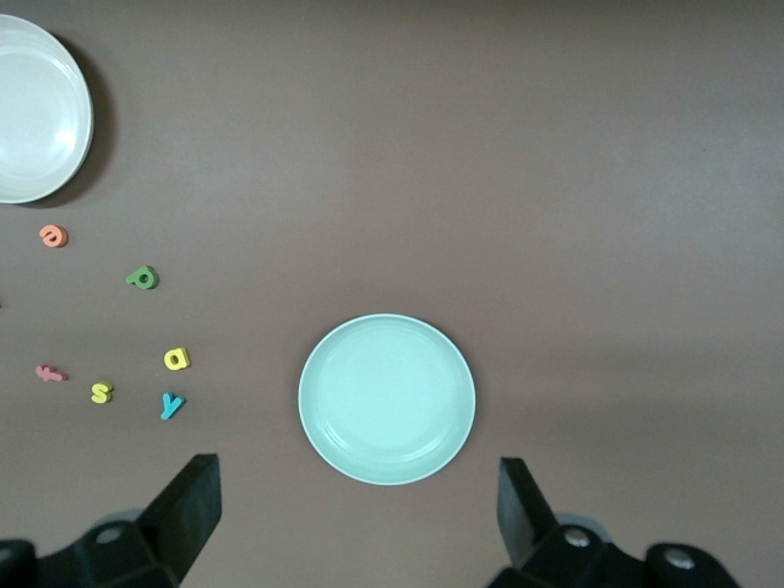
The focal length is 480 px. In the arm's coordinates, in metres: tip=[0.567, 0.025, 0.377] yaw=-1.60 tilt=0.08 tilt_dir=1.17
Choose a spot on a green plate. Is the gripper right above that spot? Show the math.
Green plate: at (386, 397)
Where the gripper would land: (405, 321)
Offset right in the picture ≈ -0.024 m
Offset up in the picture ≈ -0.091 m
Picture right, in the arm's axes = (cos(yaw), sin(yaw)) = (cos(-1.60), sin(-1.60)) = (-0.029, -1.000)
Picture up, in the arm's axes = (-sin(yaw), cos(yaw)) = (1.000, -0.029)
Move = offset right × picture right + offset up × picture up = -0.024 × (-0.029, -1.000) + (-0.091) × (1.000, -0.029) = (-0.090, 0.027) m
Goal = tip + move = (0.567, 0.025) + (-0.090, 0.027) = (0.477, 0.052) m
Distance to move = √((-0.090)² + 0.027²) = 0.094 m
Lined up (within 0.02 m)? 0.094 ≥ 0.02, so no
